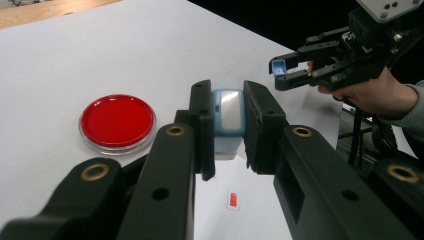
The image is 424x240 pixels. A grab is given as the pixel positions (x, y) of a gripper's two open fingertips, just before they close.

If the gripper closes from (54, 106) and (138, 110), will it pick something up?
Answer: No

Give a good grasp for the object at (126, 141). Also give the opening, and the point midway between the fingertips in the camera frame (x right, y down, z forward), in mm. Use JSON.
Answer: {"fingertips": [[74, 129], [160, 121]], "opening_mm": 90, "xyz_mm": [-104, 6, 245]}

